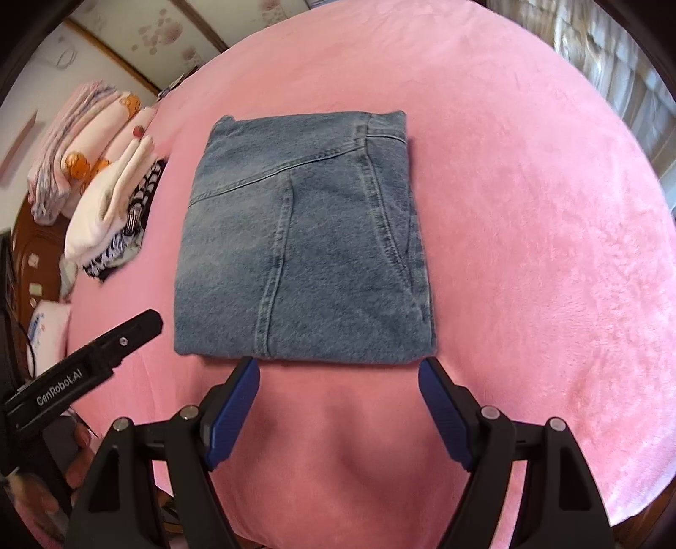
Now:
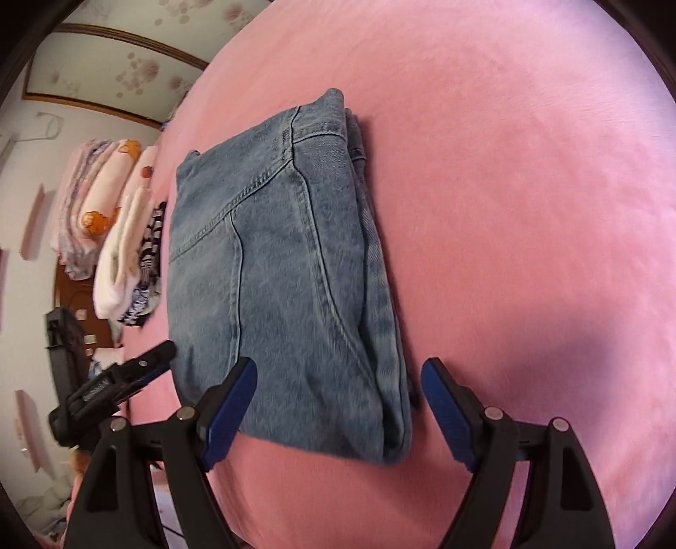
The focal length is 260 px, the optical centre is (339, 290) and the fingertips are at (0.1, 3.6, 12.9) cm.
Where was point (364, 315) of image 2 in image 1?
[407, 254]
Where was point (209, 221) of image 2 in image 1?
[256, 174]
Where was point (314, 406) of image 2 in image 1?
[361, 320]
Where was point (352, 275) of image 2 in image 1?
[403, 227]
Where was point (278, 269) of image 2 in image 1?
[338, 216]
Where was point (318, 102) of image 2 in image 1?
[386, 116]
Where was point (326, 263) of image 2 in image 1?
[388, 216]
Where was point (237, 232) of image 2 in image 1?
[291, 186]
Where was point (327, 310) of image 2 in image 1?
[387, 243]
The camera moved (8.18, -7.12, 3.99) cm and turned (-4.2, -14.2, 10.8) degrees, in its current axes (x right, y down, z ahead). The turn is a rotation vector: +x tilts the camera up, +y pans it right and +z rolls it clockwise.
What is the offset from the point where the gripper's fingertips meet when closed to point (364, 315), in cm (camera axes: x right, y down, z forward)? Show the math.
Same point in image 1: (407, 254)
Lens distortion: small
Without the rotation = (407, 254) rotated by (4.2, 14.2, -10.8) degrees = (472, 210)
Parallax in x = 472 - 364 = 108 px
Pixels from centre = 472 - 339 = 133 px
Depth = (focal length * move right - pixels from centre * move ahead) / parallax = (260 * 8.18 - 133 * 3.99) / 108 = (2126.8 - 530.67) / 108 = 1596.13 / 108 = 14.8 cm
Right of the camera = (x - centre x) * depth / focal length = (364 - 339) * 14.8 / 260 = 1.4 cm
Down from the camera = (y - centre y) * depth / focal length = (315 - 290) * 14.8 / 260 = 1.4 cm
From the fingertips = (right, down, depth) - fingertips = (1.4, 1.4, 14.8) - (0.1, 3.6, 12.9) = (1.3, -2.2, 1.9) cm
Between the fingers? no
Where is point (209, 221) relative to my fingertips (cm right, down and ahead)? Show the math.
Same point in image 1: (256, 174)
Lens distortion: significant, but it mostly cancels in the depth
Without the rotation = (256, 174) rotated by (4.2, 14.2, -10.8) degrees = (300, 169)
Parallax in x = 300 - 209 = 91 px
Pixels from centre = 300 - 339 = -39 px
Depth = (focal length * move right - pixels from centre * move ahead) / parallax = (260 * 8.18 - (-39) * 3.99) / 91 = (2126.8 - (-155.61)) / 91 = 2282.41 / 91 = 25.1 cm
Right of the camera: about -14.1 cm
Down from the camera: about -7.5 cm
From the fingertips = (right, down, depth) - fingertips = (-14.1, -7.5, 25.1) - (0.1, 3.6, 12.9) = (-14.2, -11.1, 12.2) cm
Between the fingers? no
